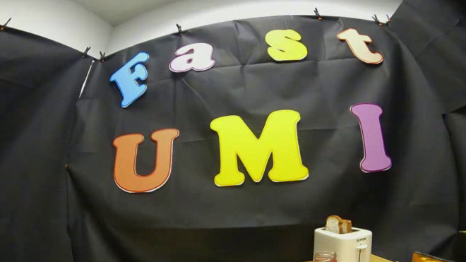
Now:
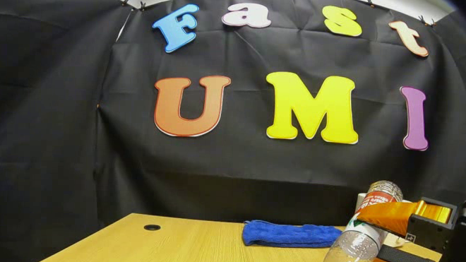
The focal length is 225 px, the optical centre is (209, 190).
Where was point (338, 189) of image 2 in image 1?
[291, 228]
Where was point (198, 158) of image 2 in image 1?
[154, 212]
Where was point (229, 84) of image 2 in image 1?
[177, 136]
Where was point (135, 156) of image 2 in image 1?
[101, 211]
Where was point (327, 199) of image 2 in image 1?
[283, 239]
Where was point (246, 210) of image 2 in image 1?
[205, 257]
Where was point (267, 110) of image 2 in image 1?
[214, 159]
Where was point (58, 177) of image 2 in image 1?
[36, 232]
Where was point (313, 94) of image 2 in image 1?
[257, 135]
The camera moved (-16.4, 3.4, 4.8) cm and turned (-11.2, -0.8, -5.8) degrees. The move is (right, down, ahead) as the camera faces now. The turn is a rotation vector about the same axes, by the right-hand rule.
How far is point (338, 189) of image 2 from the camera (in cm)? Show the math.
In image 1: (291, 228)
Lens distortion: too large to triangulate
Depth by eye ≈ 71.8 cm
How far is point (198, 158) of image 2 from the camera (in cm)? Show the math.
In image 1: (154, 212)
Lens distortion: small
With the camera's turn undone = (154, 212) rotated by (11.2, 0.8, 5.8) degrees = (157, 162)
Disparity in x = 157 − 198 = -41 px
Pixels from centre = 157 − 209 = -52 px
Depth = (focal length × move right − pixels from centre × move ahead) / disparity = (225 × (-16.4) − (-52) × 4.8) / (-41) = (-3690 − (-249.6)) / (-41) = -3440.4 / (-41) = 83.9 cm
